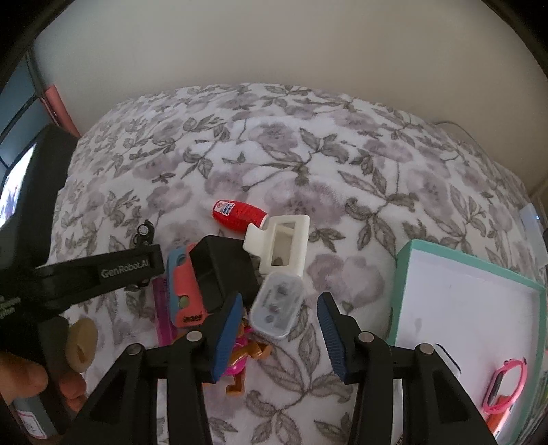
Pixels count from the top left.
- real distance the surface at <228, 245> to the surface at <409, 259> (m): 0.14
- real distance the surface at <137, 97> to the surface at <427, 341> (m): 0.88
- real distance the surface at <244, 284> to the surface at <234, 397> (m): 0.10
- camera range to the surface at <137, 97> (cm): 46
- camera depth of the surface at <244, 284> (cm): 14
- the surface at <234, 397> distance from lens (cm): 13
